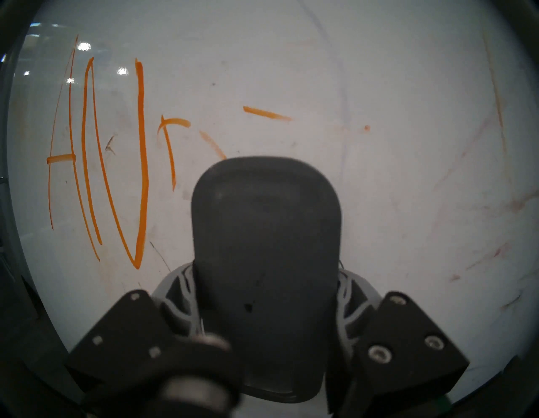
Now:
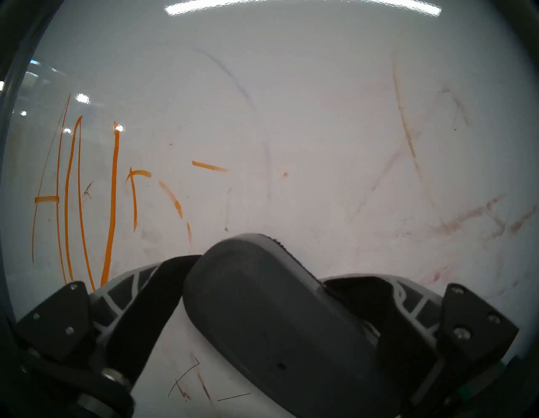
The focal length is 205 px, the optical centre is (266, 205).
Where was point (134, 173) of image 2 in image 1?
[167, 123]
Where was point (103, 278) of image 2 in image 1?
[139, 242]
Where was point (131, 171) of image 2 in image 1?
[164, 120]
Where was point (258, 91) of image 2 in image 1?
[333, 18]
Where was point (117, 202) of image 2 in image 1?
[149, 158]
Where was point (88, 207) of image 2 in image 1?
[112, 165]
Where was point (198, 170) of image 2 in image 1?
[252, 119]
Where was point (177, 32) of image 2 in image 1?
out of view
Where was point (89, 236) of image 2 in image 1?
[118, 197]
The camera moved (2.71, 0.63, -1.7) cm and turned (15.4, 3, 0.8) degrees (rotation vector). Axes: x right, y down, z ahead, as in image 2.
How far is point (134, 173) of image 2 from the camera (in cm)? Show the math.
Same point in image 1: (167, 123)
Lens distortion: too large to triangulate
Estimated depth ≈ 12.6 cm
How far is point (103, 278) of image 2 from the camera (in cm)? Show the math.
Same point in image 1: (139, 242)
Lens distortion: too large to triangulate
Estimated depth ≈ 13.3 cm
